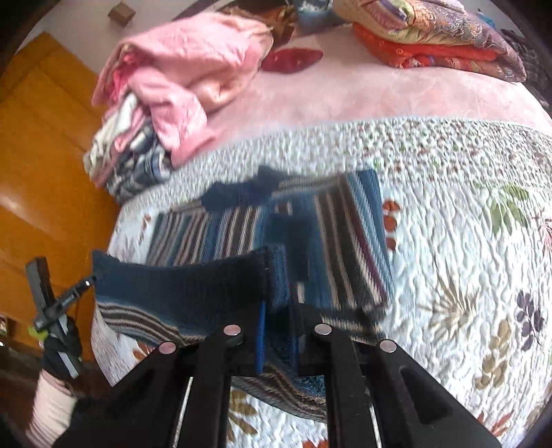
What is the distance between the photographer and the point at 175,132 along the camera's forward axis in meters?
0.53

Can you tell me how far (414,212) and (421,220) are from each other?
0.59 inches

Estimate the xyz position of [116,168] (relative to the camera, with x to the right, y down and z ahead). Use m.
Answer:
(-0.565, -0.236, 0.562)

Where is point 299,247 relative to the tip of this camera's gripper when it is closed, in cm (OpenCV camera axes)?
(2.9, -1.9, 14.7)

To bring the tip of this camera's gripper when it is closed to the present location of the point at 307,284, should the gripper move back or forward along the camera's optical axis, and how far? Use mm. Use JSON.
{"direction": "forward", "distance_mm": 122}

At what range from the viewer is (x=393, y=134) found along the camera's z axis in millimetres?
297

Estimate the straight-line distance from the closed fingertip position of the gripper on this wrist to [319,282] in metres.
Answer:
0.13

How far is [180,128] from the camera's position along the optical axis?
0.53m

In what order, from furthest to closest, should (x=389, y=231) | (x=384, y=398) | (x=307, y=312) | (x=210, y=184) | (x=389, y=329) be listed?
1. (x=210, y=184)
2. (x=389, y=231)
3. (x=389, y=329)
4. (x=307, y=312)
5. (x=384, y=398)

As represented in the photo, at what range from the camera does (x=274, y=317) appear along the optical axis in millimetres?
101

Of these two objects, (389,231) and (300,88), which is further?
(300,88)

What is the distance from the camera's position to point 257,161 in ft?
1.35

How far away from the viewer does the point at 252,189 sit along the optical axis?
14.45 inches

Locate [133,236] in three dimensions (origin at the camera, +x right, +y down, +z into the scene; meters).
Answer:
(-0.449, 0.005, 0.556)

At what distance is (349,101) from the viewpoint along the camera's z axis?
0.38m

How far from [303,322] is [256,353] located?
2.4 centimetres

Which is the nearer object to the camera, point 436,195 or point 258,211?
point 436,195

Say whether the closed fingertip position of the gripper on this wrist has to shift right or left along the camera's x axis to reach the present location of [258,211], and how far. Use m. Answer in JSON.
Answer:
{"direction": "left", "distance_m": 0.029}

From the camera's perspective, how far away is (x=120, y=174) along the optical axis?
1.929ft

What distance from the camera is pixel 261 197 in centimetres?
34.8

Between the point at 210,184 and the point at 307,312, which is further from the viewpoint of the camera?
the point at 210,184

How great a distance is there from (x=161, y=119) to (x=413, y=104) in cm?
65.8

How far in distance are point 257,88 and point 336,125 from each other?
1.327 feet

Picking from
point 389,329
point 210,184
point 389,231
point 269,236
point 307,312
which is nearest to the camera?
point 307,312

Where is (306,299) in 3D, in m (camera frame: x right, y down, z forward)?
(0.036, 0.079, 0.245)

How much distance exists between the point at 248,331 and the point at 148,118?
0.76 m

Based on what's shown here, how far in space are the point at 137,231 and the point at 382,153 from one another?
0.67 meters
